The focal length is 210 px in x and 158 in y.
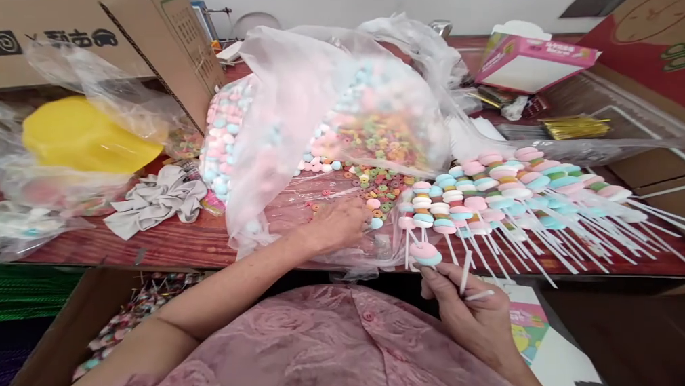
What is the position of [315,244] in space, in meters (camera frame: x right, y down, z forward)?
(-0.037, 0.084, 0.275)

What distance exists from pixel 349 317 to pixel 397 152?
339 mm

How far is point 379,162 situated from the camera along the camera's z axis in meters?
0.40

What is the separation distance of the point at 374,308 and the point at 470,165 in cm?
31.2

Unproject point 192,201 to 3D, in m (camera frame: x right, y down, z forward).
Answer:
(-0.279, 0.022, 0.359)

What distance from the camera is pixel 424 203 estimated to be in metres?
0.39

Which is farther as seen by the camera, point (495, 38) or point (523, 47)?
point (495, 38)

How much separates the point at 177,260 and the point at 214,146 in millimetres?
267

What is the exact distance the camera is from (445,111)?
476mm

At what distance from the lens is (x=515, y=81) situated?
560 mm

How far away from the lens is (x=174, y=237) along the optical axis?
0.34m

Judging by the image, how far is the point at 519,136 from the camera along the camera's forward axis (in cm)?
51.5

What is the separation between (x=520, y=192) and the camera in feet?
1.13

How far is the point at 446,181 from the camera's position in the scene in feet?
1.31

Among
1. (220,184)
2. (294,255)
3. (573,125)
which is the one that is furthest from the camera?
(573,125)

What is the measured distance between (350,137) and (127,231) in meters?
0.47

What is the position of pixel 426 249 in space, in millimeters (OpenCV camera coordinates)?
(88, 80, 261)

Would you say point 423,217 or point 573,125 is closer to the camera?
point 423,217

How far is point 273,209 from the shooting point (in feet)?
1.30

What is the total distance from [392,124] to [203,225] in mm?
446

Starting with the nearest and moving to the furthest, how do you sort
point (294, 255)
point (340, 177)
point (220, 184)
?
point (294, 255) < point (220, 184) < point (340, 177)

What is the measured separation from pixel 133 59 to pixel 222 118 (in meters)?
0.17

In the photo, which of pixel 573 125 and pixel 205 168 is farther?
pixel 573 125
